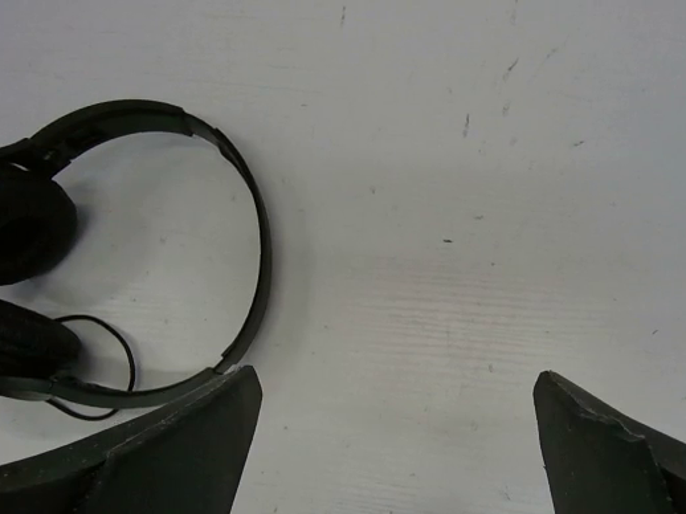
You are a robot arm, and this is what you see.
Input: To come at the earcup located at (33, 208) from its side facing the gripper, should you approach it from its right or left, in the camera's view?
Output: right
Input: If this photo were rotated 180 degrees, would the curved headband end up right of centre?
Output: yes
